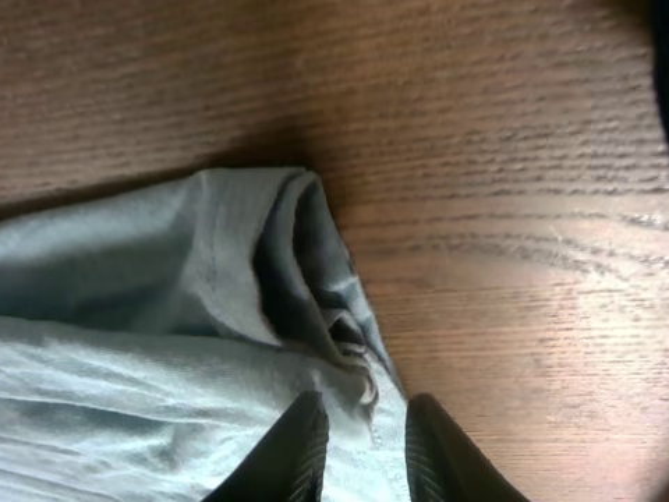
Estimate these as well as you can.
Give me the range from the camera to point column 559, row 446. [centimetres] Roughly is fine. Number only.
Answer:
15
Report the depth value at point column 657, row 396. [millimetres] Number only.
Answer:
133
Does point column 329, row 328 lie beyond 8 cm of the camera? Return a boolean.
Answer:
True
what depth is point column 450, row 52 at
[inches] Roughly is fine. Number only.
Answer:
4
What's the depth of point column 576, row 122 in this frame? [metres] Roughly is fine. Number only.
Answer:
0.09
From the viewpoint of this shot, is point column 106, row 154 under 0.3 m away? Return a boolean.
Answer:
True
